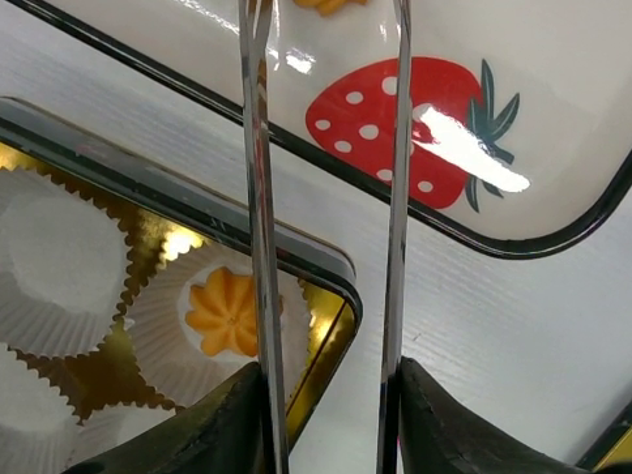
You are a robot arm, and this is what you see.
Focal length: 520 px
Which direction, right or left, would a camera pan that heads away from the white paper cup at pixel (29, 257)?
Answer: Right
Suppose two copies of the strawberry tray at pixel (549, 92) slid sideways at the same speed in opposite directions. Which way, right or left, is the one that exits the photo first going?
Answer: Right
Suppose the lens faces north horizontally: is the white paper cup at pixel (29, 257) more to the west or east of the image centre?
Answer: West
